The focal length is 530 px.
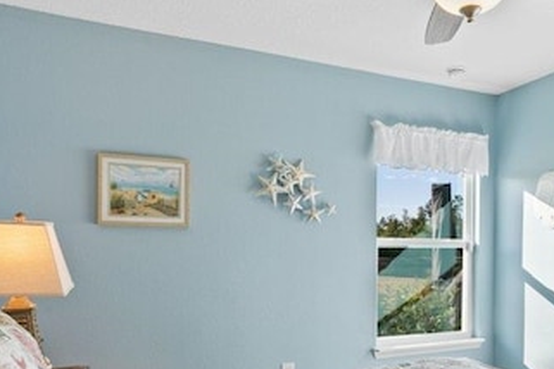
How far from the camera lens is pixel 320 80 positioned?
3561 millimetres

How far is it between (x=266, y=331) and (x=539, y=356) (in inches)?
74.5

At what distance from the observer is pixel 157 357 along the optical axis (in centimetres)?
307

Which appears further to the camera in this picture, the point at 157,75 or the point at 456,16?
the point at 157,75

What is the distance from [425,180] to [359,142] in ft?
2.07

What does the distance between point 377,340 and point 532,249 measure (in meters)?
1.29

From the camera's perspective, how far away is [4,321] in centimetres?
169

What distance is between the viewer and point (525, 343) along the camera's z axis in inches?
135

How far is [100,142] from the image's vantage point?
316 centimetres

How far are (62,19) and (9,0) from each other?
9.1 inches

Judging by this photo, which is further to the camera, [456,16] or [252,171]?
[252,171]

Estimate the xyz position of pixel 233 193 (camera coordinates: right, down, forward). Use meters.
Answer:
(-0.24, 0.07, 3.33)

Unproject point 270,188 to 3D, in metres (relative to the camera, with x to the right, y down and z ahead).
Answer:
(-0.02, 0.04, 3.34)

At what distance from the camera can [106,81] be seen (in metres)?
3.20

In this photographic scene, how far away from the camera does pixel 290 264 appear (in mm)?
3369

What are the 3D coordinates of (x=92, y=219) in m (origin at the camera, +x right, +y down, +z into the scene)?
(-0.97, 0.21, 3.12)

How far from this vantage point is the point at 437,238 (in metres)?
3.81

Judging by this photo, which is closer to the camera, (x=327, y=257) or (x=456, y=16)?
(x=456, y=16)

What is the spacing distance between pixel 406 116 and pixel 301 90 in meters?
0.79

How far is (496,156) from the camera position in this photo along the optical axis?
12.7ft

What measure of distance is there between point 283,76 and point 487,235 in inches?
74.8
